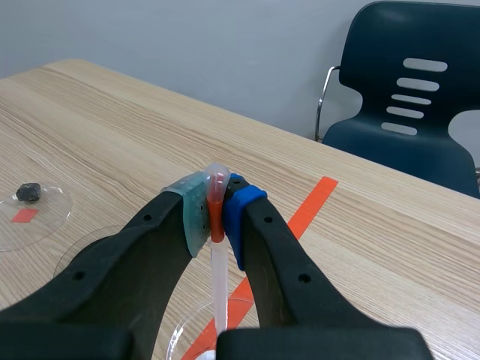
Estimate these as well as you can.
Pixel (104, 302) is 18.0 cm above the table.
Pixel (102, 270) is 18.4 cm above the table.
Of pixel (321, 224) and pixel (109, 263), pixel (109, 263) is higher.
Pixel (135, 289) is 17.1 cm above the table.
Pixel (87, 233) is 0.0 cm above the table.
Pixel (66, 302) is 18.7 cm above the table.
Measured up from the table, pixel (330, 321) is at 18.5 cm.
